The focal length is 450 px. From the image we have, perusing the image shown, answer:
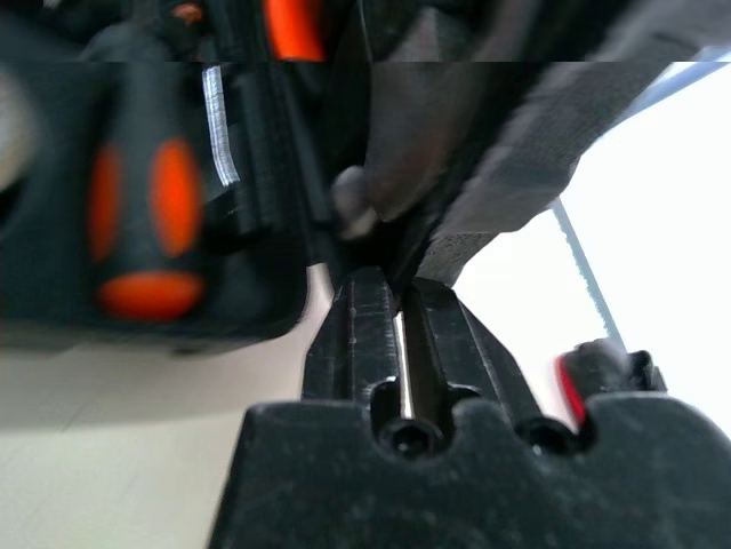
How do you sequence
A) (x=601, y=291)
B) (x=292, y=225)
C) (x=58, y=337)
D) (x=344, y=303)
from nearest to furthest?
(x=344, y=303) < (x=58, y=337) < (x=292, y=225) < (x=601, y=291)

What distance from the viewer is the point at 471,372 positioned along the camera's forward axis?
0.07 meters

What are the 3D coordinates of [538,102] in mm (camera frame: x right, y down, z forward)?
(31, -29, 77)

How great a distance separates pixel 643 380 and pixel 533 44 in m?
0.42

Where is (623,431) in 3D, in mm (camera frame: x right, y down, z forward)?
(34, 21, 57)

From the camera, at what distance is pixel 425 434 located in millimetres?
63

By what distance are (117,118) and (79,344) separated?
0.219 ft

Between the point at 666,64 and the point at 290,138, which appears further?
the point at 290,138

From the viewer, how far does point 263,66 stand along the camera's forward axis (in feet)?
0.53

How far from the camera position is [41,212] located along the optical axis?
0.12m

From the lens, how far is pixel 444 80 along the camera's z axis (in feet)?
0.31

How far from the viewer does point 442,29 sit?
0.306 feet

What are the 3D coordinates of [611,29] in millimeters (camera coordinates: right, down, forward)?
(37, -36, 66)

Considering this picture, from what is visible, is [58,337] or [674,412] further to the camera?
[58,337]

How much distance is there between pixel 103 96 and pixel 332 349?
114 mm

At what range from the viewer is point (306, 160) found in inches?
6.01

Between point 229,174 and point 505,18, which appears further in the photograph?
point 229,174

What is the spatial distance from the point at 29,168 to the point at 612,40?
137mm

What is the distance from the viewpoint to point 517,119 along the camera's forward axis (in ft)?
0.26

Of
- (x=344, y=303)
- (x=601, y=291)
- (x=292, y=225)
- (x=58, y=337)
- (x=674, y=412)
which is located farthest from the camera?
(x=601, y=291)

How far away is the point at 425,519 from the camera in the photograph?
4.8cm

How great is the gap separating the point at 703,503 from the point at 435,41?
90 mm

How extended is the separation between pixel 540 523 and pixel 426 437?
0.02 meters
